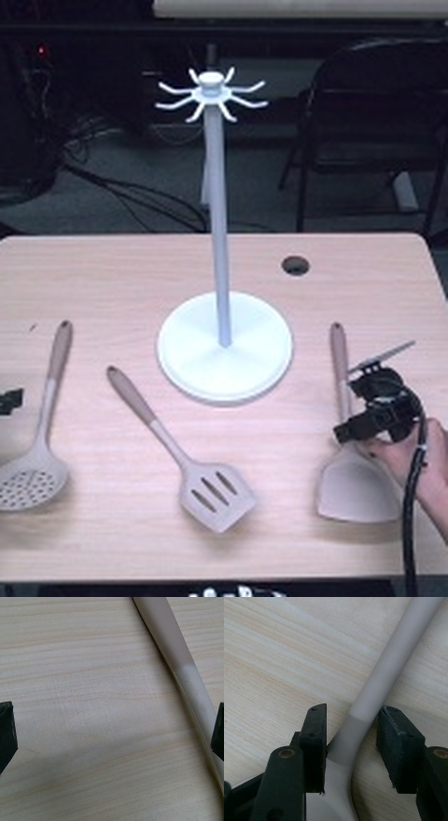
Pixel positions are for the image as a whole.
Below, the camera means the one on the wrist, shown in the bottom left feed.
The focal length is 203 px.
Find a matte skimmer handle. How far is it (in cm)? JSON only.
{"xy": [186, 671], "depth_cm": 13.9}
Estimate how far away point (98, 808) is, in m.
0.119
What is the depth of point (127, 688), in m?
0.147
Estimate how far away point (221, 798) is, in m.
0.129
